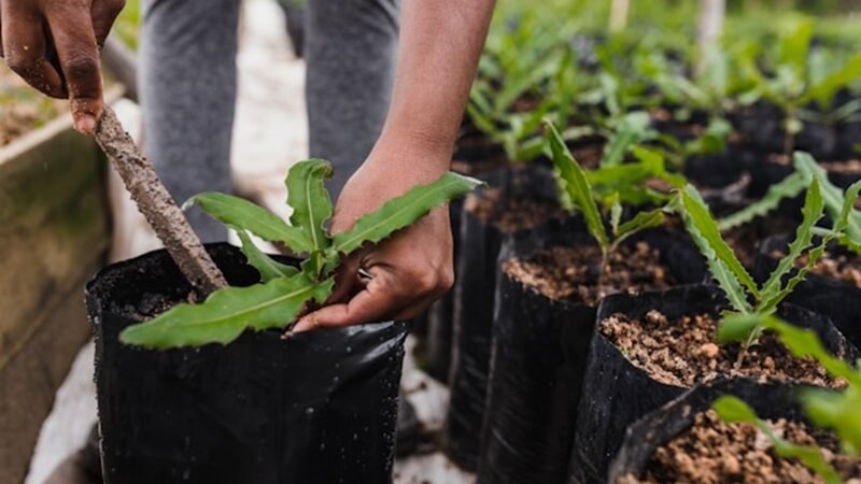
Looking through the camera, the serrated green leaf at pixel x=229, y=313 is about 67.7 cm away.
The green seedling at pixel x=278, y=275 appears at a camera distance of 76.6 cm.
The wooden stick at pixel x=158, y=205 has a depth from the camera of 76.0 cm.
